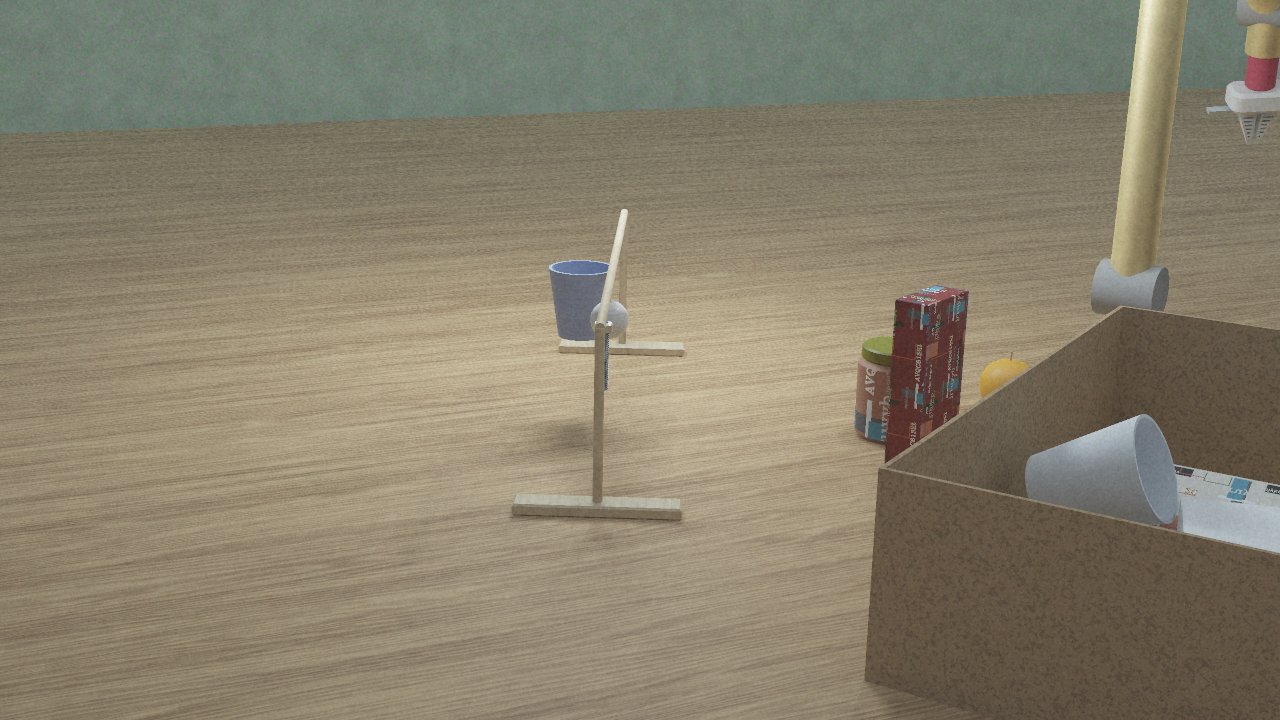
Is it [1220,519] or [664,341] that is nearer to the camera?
[1220,519]

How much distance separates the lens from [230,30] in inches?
152.90

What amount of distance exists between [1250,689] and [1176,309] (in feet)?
4.534

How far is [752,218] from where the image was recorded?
2.941 meters

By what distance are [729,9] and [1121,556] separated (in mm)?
3532

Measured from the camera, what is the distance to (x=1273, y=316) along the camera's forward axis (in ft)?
7.604

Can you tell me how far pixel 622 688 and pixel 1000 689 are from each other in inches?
10.78

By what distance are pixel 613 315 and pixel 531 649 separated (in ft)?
1.576

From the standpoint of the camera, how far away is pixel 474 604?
4.340 feet

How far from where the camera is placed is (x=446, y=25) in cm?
410.7

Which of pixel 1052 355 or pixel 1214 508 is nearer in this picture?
pixel 1214 508

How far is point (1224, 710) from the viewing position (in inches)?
41.83

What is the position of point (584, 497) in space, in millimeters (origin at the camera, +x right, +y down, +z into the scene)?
(-53, 131, 1530)

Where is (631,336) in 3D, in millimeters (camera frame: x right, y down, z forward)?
(-11, -31, 2137)

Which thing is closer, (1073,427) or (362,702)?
(362,702)

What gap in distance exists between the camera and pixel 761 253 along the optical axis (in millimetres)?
2653

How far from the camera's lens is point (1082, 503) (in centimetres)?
132.3
